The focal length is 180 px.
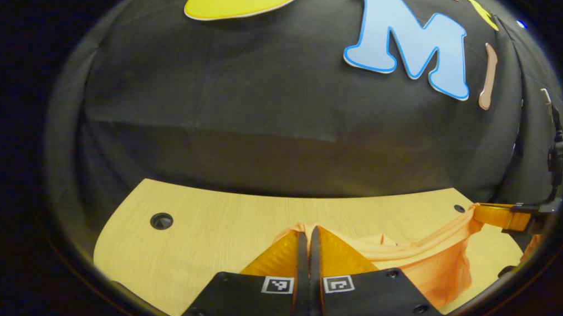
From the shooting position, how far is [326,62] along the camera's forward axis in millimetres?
304

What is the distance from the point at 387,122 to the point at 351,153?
0.12 metres

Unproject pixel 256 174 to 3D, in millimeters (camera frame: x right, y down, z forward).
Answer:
(-59, 44, 407)

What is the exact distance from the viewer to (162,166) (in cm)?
40.6

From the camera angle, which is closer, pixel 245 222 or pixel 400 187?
pixel 245 222

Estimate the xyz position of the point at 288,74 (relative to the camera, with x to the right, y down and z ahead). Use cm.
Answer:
(0.9, -18.6, 31.6)

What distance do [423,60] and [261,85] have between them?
39.4cm

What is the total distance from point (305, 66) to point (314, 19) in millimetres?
139

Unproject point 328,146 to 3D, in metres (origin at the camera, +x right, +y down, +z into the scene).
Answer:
(0.100, -0.028, 0.368)

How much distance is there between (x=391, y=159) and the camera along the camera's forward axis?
1.277 feet

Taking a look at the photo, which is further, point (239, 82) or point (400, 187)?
point (400, 187)

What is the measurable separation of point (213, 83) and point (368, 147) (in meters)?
0.38

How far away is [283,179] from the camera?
1.351 ft

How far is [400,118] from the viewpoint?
334mm

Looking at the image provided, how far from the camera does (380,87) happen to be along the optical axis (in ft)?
1.00

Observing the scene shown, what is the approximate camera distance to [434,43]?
0.744 ft

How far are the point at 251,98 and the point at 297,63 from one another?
4.82 inches

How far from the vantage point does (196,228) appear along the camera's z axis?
30.8 cm

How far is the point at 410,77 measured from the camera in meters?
0.28

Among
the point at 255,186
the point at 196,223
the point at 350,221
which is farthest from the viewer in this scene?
the point at 255,186

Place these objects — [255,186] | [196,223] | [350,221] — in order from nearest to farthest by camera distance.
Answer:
1. [196,223]
2. [350,221]
3. [255,186]

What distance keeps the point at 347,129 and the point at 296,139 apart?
0.11 meters

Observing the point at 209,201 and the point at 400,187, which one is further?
the point at 400,187
